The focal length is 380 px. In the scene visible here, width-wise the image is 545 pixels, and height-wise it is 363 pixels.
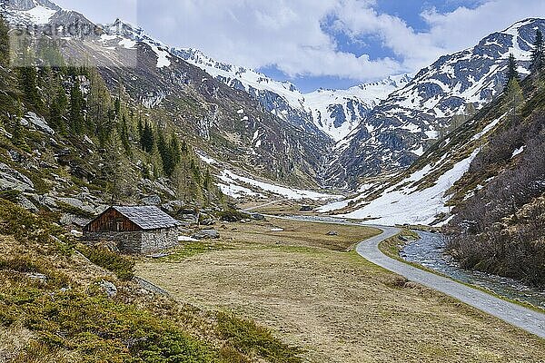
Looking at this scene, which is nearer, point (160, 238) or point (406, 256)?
point (160, 238)

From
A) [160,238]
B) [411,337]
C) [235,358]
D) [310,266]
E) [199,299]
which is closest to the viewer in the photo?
[235,358]

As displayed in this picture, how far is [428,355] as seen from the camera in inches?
723

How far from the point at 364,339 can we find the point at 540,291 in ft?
79.7

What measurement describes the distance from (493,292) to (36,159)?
7022 centimetres

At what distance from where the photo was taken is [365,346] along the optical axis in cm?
1914

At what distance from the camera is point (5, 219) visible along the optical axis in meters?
24.9

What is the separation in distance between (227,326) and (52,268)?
9377 mm

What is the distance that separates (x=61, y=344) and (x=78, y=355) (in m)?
0.93

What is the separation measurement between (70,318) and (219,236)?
57342mm

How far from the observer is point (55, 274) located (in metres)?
18.5

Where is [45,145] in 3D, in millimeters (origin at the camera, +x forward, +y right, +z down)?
(74188, -43734, -6924)

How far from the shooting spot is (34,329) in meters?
12.1

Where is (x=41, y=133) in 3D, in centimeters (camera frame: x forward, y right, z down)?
(7744, -4656, -961)

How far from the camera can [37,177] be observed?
59344 millimetres

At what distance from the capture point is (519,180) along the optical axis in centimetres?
5869

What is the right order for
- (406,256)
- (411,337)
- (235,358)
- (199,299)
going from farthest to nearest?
(406,256), (199,299), (411,337), (235,358)

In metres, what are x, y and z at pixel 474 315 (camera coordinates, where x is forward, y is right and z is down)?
(25.92, 13.63, 9.03)

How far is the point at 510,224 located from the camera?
1876 inches

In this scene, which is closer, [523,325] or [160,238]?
[523,325]

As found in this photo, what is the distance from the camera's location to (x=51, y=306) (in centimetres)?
1405

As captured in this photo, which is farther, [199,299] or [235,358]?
[199,299]

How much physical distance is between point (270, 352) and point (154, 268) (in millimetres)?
23797
